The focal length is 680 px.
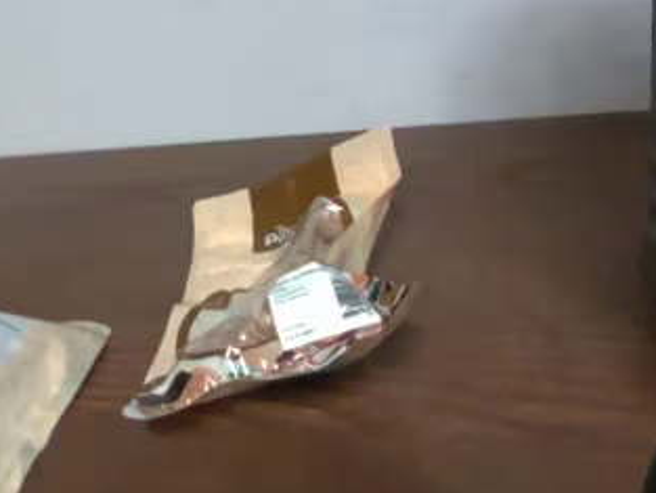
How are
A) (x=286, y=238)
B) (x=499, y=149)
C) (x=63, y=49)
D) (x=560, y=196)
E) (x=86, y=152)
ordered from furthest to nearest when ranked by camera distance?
(x=86, y=152) → (x=63, y=49) → (x=499, y=149) → (x=560, y=196) → (x=286, y=238)

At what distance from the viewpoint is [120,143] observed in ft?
2.15

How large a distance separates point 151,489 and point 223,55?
1.344 feet

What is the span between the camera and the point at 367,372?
1.189 ft

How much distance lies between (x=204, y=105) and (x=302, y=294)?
1.133ft

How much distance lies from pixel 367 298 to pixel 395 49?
31.7cm

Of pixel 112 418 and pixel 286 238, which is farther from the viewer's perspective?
pixel 286 238

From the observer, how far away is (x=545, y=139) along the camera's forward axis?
0.57m

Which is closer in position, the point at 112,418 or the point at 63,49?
the point at 112,418

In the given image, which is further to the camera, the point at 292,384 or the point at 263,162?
the point at 263,162

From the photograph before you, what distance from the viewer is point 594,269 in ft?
1.39

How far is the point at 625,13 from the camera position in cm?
56.5

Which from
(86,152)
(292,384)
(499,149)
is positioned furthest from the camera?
(86,152)

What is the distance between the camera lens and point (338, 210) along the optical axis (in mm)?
419

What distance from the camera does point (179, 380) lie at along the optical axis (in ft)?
1.11

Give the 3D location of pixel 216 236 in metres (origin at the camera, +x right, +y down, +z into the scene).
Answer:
(-0.080, -0.007, 0.481)

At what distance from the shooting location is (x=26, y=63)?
0.62m

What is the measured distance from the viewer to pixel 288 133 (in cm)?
63.8

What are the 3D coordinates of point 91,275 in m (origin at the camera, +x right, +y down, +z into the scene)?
(-0.168, 0.021, 0.465)

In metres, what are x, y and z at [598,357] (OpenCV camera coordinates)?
(0.132, 0.055, 0.359)

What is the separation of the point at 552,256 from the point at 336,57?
0.27 metres

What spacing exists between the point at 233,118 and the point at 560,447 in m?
0.43

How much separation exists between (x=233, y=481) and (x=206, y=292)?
0.488 ft
